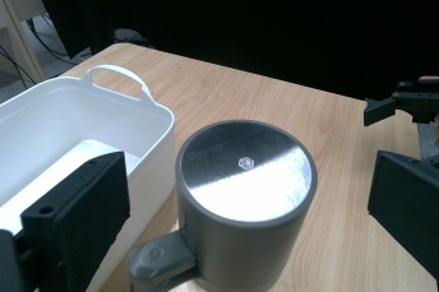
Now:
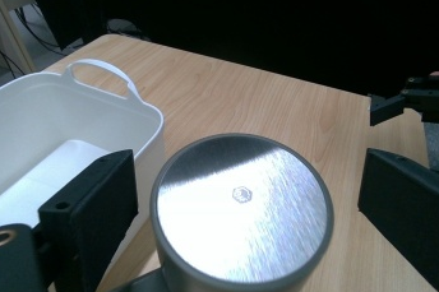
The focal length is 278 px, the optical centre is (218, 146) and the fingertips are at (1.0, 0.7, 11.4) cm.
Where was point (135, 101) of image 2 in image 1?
[148, 102]
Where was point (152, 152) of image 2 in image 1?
[163, 149]
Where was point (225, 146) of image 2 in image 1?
[233, 130]
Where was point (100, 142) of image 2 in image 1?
[112, 141]
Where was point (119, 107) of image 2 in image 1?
[132, 108]
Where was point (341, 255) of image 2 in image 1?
[337, 244]
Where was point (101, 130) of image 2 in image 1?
[114, 130]
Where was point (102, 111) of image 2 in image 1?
[117, 112]
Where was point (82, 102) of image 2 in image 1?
[98, 104]
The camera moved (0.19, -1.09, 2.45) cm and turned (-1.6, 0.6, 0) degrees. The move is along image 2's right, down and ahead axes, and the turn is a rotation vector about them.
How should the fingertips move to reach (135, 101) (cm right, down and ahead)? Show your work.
Match in image 1: (148, 102)
Lens distortion: small, but the parallax is too slight for a reliable depth
Estimated depth ≈ 26.0 cm
Right of the camera = (x − centre x) × depth / focal length = (135 − 218) × 26.0 / 278 = -7.8 cm
Down from the camera = (y − centre y) × depth / focal length = (101 − 146) × 26.0 / 278 = -4.2 cm
From the fingertips = (right, down, depth) − fingertips = (-7.8, -4.2, 26.0) − (1.0, 0.7, 11.4) = (-8.8, -4.9, 14.6) cm
If I closed now, would that point be between the fingertips? no
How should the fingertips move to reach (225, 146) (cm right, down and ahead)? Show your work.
Match in image 1: (233, 130)
Lens distortion: small
Without the rotation = (233, 130) rotated by (1.6, -0.6, 0) degrees = (230, 122)
Disparity in y = 122 − 146 = -24 px
Pixels from centre = 122 − 146 = -24 px
Depth = (focal length × move down − pixels from centre × move ahead) / disparity = (278 × (-1.09) − (-24) × 2.45) / (-24) = (-303.02 − (-58.8)) / (-24) = -244.22 / (-24) = 10.2 cm
Right of the camera = (x − centre x) × depth / focal length = (225 − 218) × 10.2 / 278 = 0.3 cm
Down from the camera = (y − centre y) × depth / focal length = (146 − 146) × 10.2 / 278 = 0.0 cm
From the fingertips = (right, down, depth) − fingertips = (0.3, 0.0, 10.2) − (1.0, 0.7, 11.4) = (-0.7, -0.7, -1.2) cm
If I closed now, would that point be between the fingertips? maybe
